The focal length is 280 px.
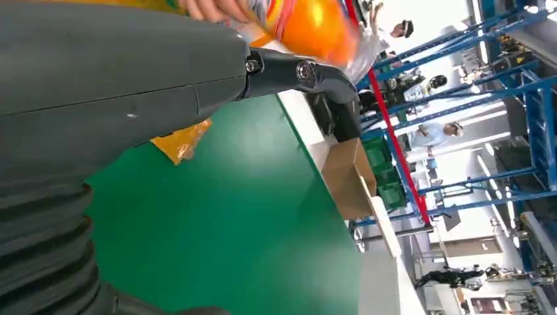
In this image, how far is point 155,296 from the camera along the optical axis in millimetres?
332
